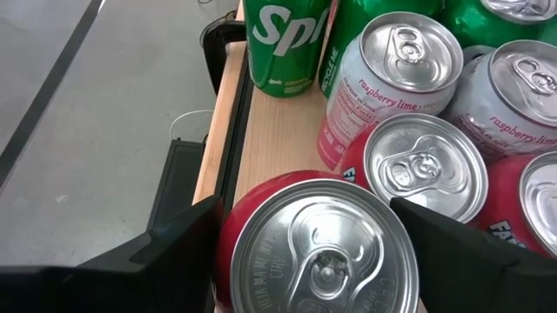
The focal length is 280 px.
**Tell me whether the red Fanta can near (x=421, y=165) is closer to the camera than the Sprite can near (x=283, y=43).**
yes

**Estimate the true distance between point (x=313, y=106) and the Sprite can near (x=283, y=43). A rough figure will do. Write numbers in words.**
three inches

**When you look at this picture and think about how far things are from the camera, which would you say is nearer, point (x=52, y=136) or point (x=395, y=259)?**
point (x=395, y=259)

